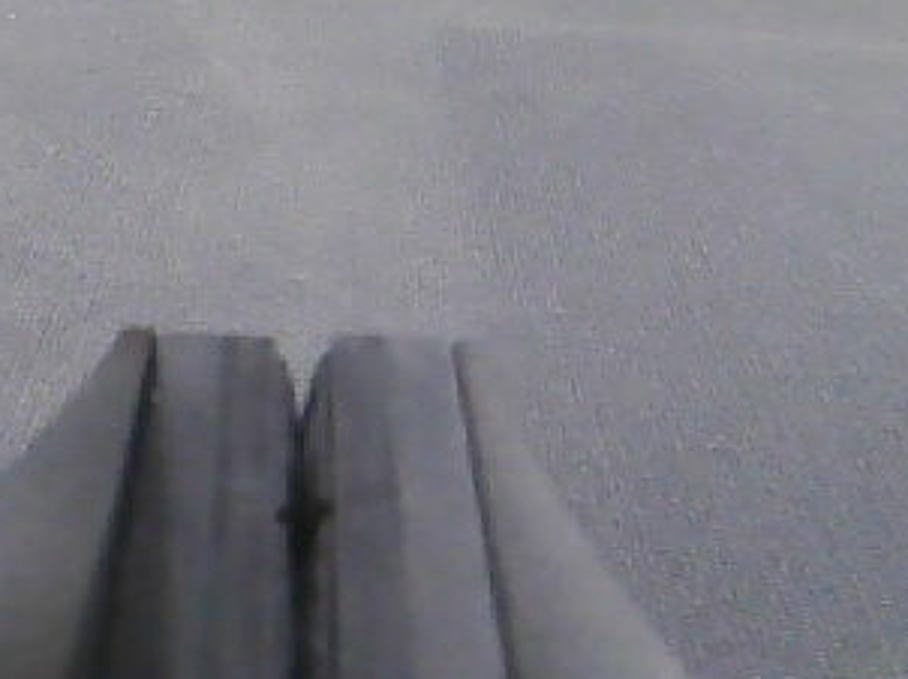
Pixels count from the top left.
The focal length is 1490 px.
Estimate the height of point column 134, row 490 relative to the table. approximately 14.7 cm
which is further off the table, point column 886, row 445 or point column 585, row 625 point column 585, row 625
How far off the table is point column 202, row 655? approximately 14.6 cm
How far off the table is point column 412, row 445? approximately 14.9 cm
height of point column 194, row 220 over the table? approximately 0.0 cm
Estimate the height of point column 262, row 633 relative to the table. approximately 14.6 cm
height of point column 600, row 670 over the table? approximately 15.1 cm
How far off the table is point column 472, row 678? approximately 15.1 cm
